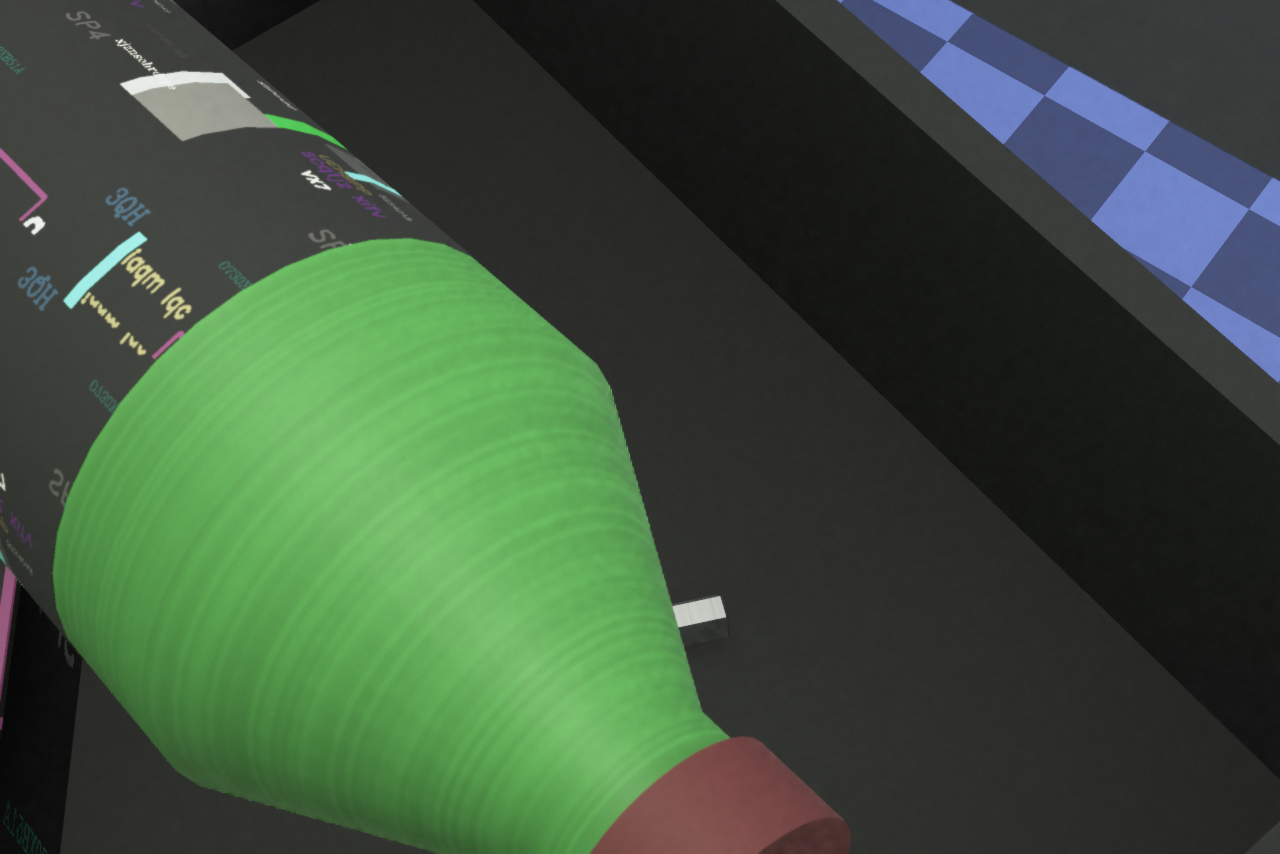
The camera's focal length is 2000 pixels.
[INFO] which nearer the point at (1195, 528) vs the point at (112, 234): the point at (112, 234)
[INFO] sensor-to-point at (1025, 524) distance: 348mm
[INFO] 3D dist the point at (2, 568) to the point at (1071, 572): 175mm
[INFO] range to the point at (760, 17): 322mm
